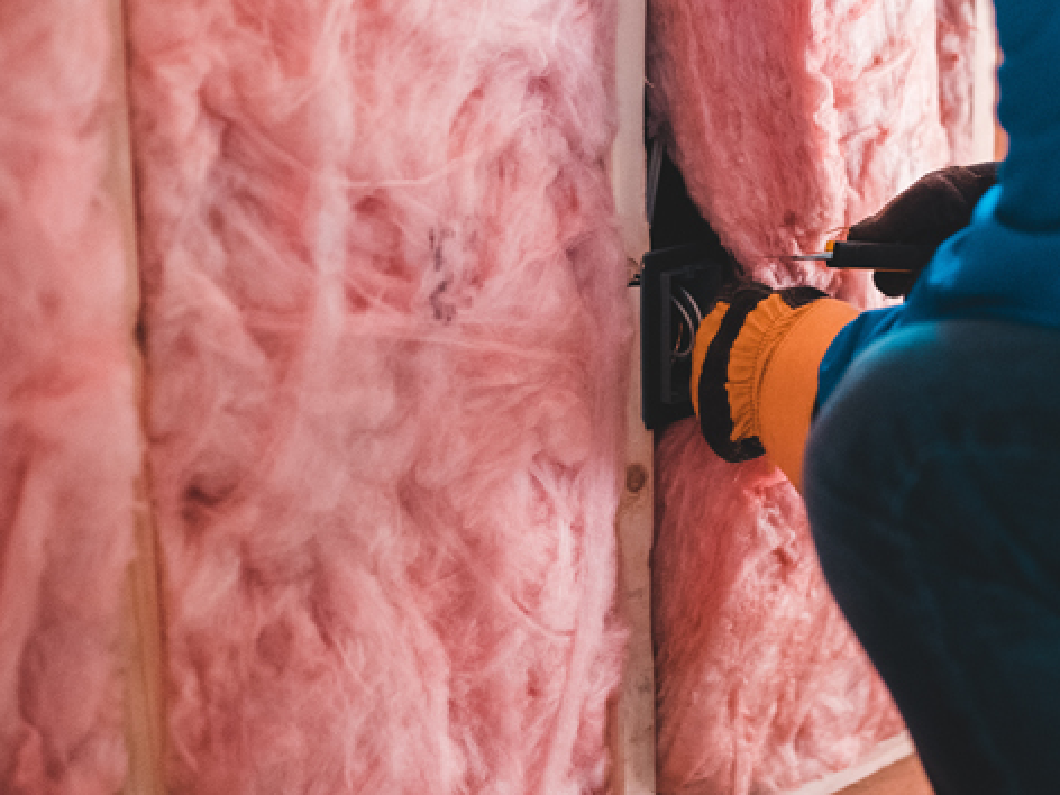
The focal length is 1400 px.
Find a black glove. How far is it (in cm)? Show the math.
Pixel: (924, 216)
Edge pixels: (874, 275), (998, 162)
Size in pixels = sqrt((998 - 874)^2 + (275 - 162)^2) = 168 px
Real size ≈ 11.5 cm
Distance = focal length * real size / size in pixels = 1400 * 11.5 / 168 = 95.8 cm
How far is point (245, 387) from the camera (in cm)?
88.1
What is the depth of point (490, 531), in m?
1.00
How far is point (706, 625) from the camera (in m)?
1.14
